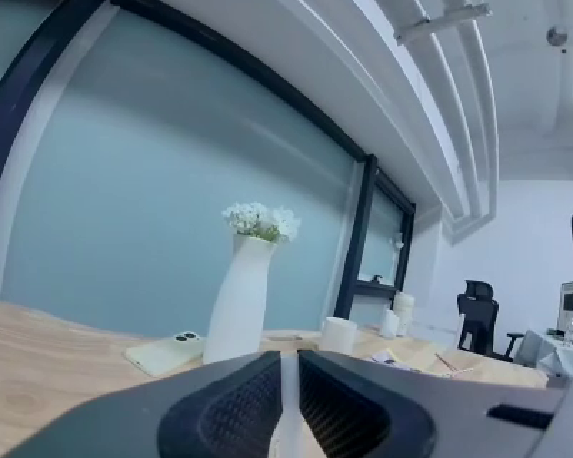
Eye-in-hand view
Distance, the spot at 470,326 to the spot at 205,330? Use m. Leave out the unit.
2.157
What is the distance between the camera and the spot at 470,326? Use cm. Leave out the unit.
147.5
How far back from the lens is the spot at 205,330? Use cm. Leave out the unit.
78.3
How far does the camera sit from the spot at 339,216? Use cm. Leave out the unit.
130.0
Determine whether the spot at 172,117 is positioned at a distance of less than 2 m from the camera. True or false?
True
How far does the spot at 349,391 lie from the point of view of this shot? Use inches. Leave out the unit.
2.4
